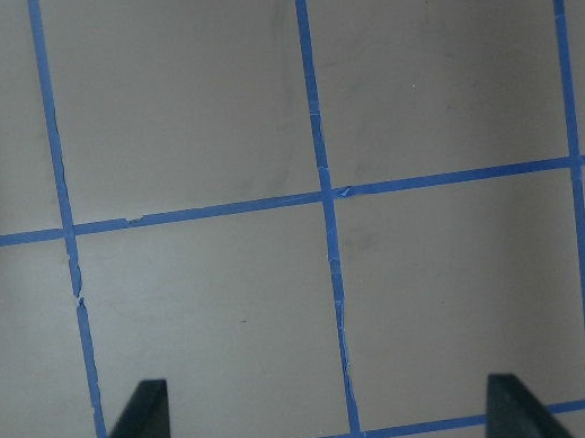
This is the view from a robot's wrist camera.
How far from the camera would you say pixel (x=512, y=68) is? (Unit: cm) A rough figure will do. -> About 48 cm
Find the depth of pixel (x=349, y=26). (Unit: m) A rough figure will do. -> About 0.47 m
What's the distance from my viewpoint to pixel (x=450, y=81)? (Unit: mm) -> About 481 mm
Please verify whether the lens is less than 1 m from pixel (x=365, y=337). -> Yes
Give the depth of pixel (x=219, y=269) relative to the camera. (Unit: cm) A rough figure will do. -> About 49 cm
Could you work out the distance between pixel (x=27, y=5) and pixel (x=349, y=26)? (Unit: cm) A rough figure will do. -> About 29 cm
